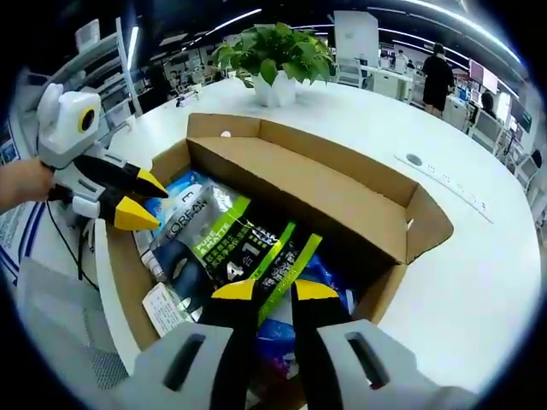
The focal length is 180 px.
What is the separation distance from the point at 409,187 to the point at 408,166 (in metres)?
0.136

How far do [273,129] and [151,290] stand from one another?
1.010 feet

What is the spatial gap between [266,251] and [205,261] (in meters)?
0.055

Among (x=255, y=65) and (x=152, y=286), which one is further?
(x=255, y=65)

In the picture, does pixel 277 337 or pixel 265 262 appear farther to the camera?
pixel 265 262

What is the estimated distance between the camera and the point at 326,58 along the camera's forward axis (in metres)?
0.407

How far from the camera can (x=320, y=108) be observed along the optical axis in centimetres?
50.0

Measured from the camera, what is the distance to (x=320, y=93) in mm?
642

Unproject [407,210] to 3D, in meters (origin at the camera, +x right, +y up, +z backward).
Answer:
(0.167, -0.011, -0.180)

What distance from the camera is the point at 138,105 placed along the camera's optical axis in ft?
4.390

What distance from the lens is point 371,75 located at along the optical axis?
2144 mm

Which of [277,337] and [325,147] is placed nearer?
[277,337]

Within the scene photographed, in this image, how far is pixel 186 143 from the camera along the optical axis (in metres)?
0.235

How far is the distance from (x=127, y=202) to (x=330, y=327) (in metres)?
0.183

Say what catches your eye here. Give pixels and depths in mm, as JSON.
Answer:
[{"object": "potted plant", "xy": [275, 54], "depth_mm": 375}]

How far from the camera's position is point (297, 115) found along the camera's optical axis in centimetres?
46.5

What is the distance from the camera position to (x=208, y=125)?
25.5 centimetres

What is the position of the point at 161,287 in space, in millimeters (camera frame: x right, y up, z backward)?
(-90, -69, -112)
